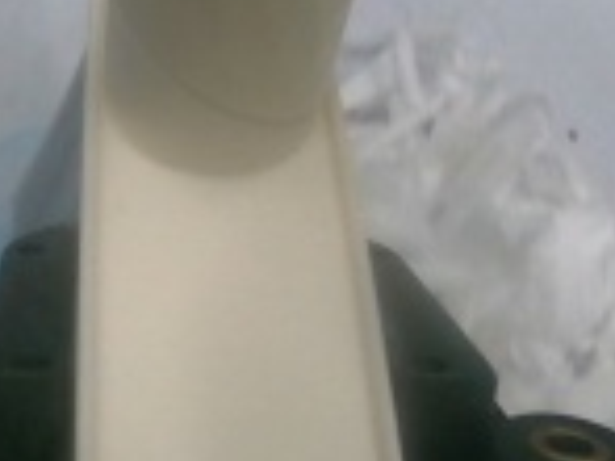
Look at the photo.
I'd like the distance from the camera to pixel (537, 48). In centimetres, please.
Approximately 23.8 cm.
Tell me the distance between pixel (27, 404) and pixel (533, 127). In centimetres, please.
Somewhere around 16.6 cm.
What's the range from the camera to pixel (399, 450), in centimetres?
It's about 8.0 cm away.
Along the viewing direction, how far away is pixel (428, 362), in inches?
That's 3.5 in.
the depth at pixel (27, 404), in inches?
It's roughly 3.0 in from the lens.
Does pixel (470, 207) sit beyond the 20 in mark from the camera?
No
